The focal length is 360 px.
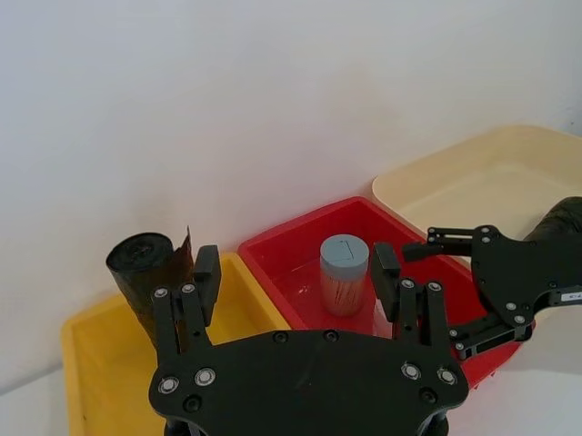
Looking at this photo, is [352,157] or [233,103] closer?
[233,103]

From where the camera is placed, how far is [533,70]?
1.898 feet

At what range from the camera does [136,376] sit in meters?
0.362

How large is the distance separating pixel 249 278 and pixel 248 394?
269mm

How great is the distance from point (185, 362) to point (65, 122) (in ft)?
0.812

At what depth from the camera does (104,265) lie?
0.353 metres

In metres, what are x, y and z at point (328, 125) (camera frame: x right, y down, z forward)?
(0.044, -0.108, 0.411)

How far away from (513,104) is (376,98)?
0.323 metres

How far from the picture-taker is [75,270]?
1.111 feet

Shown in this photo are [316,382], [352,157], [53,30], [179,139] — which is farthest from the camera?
[352,157]

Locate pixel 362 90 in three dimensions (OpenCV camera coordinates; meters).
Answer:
(0.083, -0.149, 0.411)

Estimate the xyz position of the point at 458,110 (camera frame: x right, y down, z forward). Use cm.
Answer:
(24.9, -16.1, 52.4)

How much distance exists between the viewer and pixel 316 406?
0.319 feet

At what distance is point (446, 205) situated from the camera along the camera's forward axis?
558 millimetres

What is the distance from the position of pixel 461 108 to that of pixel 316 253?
12.10 inches

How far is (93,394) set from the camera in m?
0.313

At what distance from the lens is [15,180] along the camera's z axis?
0.902ft

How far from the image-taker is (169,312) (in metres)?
0.141

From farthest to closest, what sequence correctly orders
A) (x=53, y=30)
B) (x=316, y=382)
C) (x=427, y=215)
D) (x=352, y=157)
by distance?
1. (x=427, y=215)
2. (x=352, y=157)
3. (x=53, y=30)
4. (x=316, y=382)

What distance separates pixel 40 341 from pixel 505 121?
72.7cm

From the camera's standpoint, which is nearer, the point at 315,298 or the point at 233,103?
the point at 233,103

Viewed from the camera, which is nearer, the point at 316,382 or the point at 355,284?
the point at 316,382

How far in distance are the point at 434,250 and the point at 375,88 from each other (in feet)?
0.761
